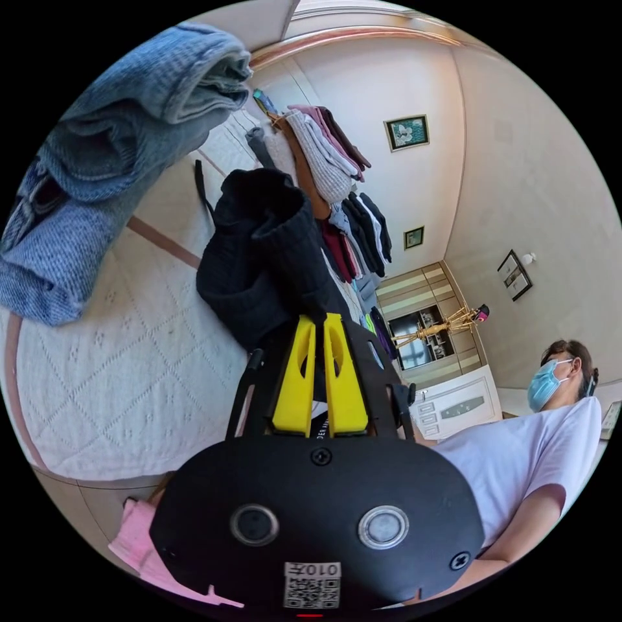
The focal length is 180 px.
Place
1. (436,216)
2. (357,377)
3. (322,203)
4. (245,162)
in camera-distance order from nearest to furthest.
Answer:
(357,377), (245,162), (322,203), (436,216)

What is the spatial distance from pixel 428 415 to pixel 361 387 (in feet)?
12.618

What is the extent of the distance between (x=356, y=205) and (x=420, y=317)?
202.82 inches

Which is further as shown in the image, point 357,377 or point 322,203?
point 322,203

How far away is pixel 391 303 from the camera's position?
545.8cm

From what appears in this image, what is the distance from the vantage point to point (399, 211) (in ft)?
10.257

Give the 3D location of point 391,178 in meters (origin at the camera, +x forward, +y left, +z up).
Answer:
(2.449, -1.390, 2.423)

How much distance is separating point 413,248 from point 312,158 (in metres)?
4.730

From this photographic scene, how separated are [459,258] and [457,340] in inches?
91.31

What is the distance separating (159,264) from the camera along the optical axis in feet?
0.416

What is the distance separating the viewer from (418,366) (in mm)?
4731

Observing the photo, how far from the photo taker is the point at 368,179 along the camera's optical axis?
2.465 metres

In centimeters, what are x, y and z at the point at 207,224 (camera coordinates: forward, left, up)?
(19.7, 13.7, 12.1)

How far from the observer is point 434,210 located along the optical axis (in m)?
3.077

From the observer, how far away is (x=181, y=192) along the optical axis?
0.159 m

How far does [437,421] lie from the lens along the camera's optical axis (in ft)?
8.436

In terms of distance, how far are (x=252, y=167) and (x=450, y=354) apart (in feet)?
19.589

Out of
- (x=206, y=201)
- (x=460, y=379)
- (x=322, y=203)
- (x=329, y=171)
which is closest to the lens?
(x=206, y=201)

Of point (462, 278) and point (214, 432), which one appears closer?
point (214, 432)

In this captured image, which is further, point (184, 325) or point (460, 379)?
point (460, 379)

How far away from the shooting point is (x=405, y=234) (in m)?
3.717

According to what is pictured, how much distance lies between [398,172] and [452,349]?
4.782 metres

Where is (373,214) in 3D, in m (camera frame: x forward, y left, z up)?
(0.867, -0.334, 0.561)
